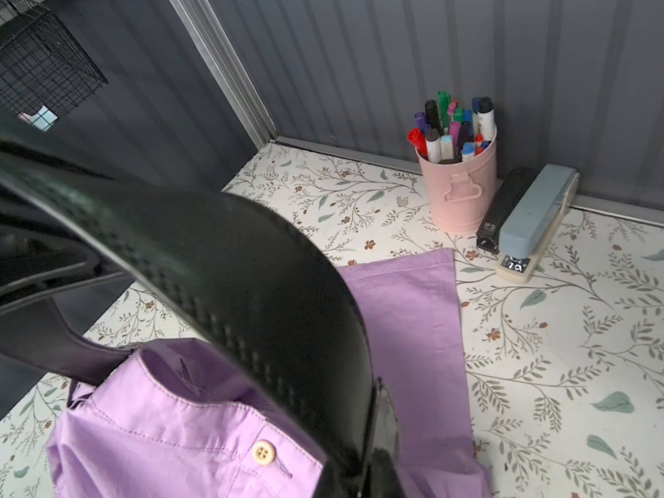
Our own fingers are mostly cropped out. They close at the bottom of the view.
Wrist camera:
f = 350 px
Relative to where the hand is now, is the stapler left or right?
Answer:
To reach the stapler, the hand has to go right.
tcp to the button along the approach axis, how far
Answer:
Depth-wise, along the approach, the button lies in front of the fingers by 9.5 cm.
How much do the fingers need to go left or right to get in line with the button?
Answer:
The left/right displacement of the button relative to the tool tip is 6.7 cm left.
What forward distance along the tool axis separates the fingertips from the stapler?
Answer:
The along-axis distance from the fingertips to the stapler works out to 32.0 cm.
